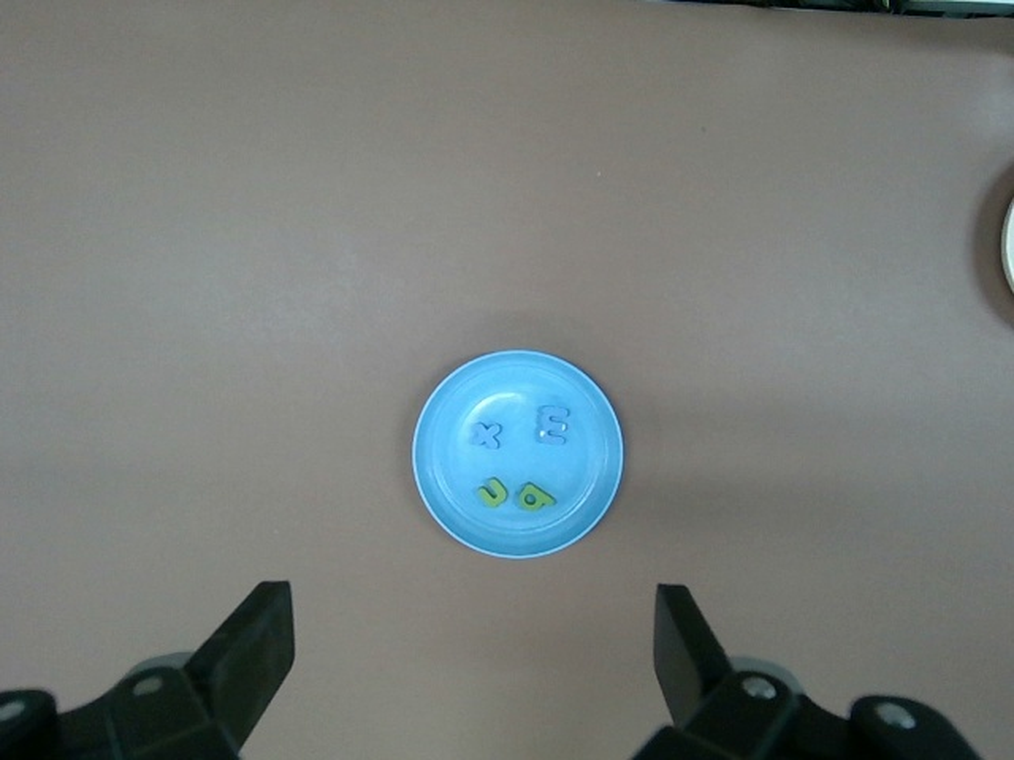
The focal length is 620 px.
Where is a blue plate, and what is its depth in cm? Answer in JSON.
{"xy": [518, 442], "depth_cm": 60.3}
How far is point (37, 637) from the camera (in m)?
0.615
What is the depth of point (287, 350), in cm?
60.0
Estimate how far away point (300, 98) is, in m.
0.584
